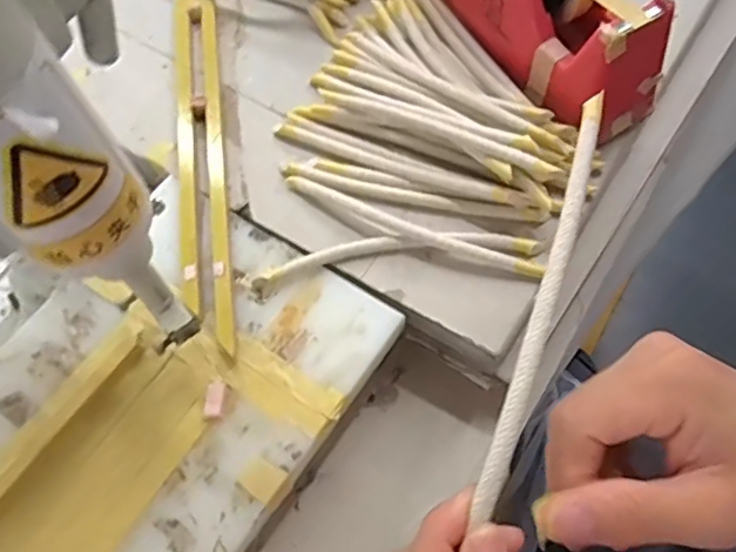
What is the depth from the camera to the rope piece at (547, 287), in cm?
28.9
